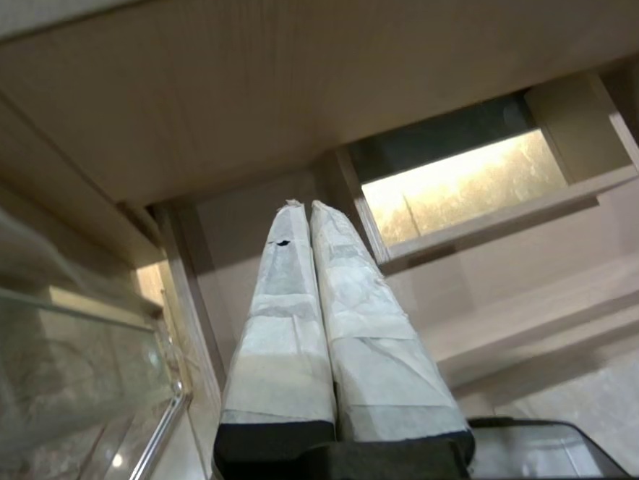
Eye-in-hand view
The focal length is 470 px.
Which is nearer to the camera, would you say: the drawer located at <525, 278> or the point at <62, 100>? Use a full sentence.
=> Of the drawer located at <525, 278> and the point at <62, 100>, the one in front from the camera's view is the point at <62, 100>.
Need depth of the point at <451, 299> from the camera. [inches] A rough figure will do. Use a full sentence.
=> Seen from the camera, the point at <451, 299> lies at a depth of 29in.
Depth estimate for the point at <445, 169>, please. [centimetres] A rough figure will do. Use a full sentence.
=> From the viewpoint of this photo, the point at <445, 169> is 82cm away.
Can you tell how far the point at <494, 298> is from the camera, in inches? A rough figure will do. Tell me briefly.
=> The point at <494, 298> is at a depth of 29in.
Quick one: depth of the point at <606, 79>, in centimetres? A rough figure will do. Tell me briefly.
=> From the lens, the point at <606, 79> is about 86cm away.
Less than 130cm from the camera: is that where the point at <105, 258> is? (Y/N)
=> Y
